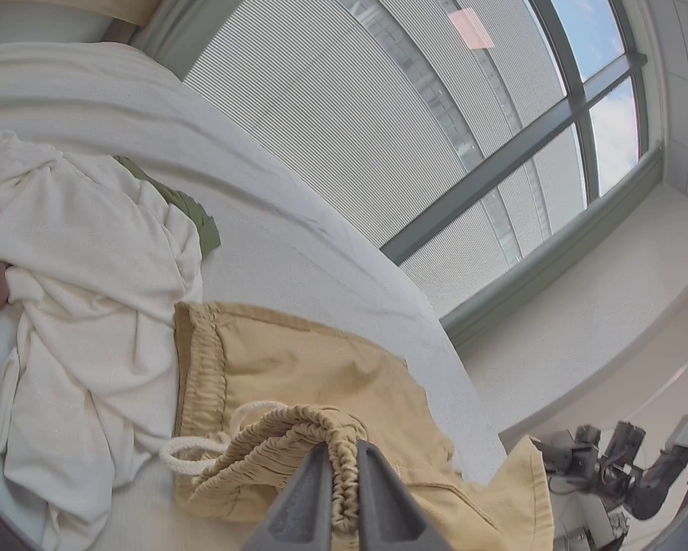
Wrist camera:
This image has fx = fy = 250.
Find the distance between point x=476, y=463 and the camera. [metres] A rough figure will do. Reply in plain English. The depth of point x=476, y=463 is 0.48 m.
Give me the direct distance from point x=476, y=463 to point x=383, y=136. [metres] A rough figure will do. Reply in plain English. Taking depth into account, point x=476, y=463 and point x=383, y=136 are 1.31 m apart.
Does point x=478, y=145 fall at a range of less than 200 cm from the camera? yes
